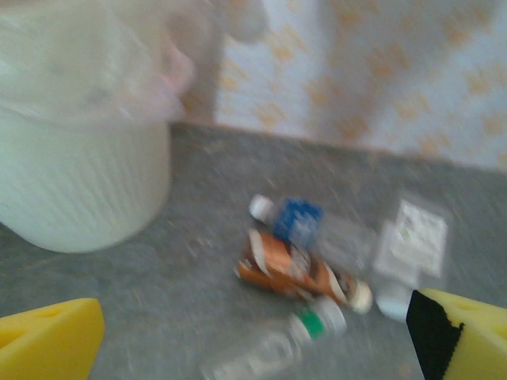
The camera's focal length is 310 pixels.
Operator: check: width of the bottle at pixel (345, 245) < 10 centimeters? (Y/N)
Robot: Y.
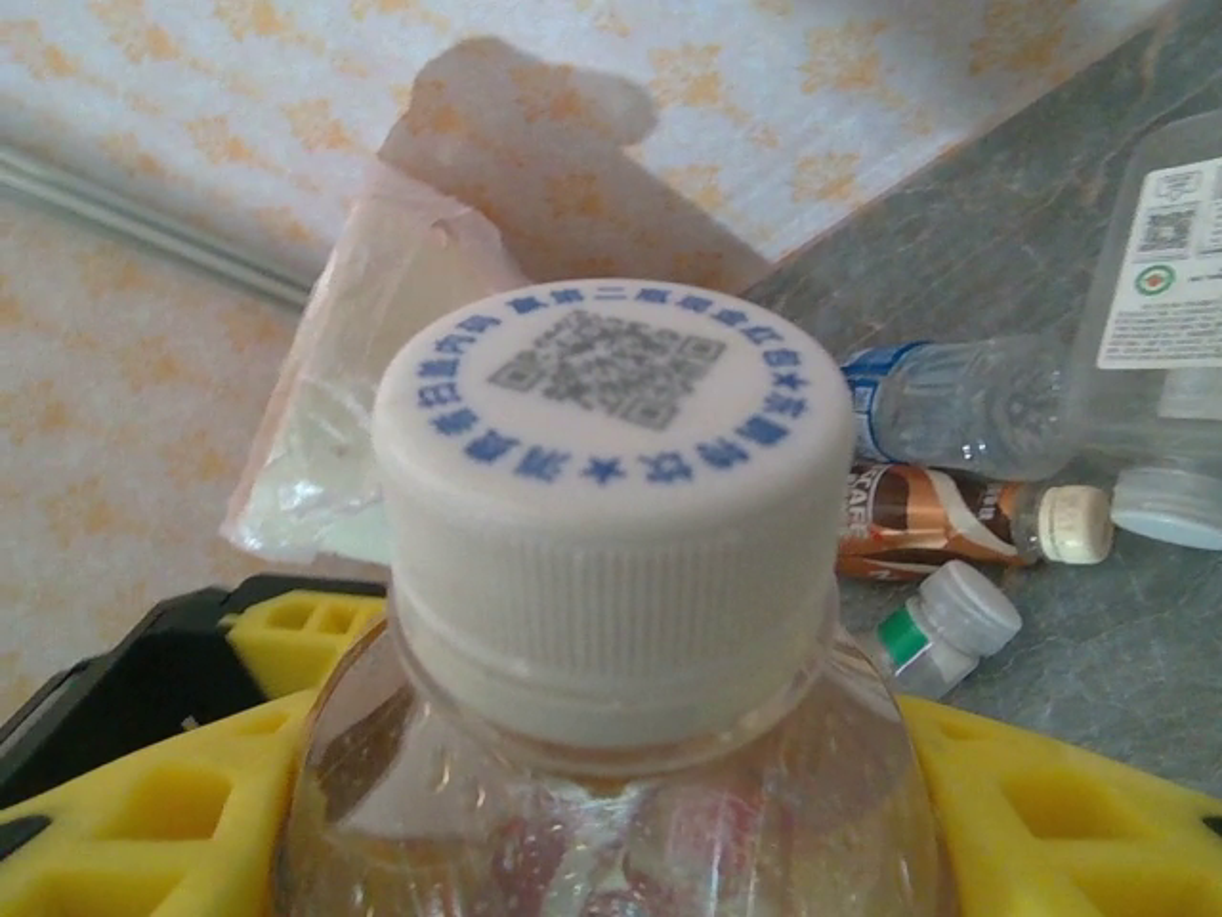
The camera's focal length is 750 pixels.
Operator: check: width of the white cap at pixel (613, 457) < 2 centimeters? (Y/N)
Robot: N.
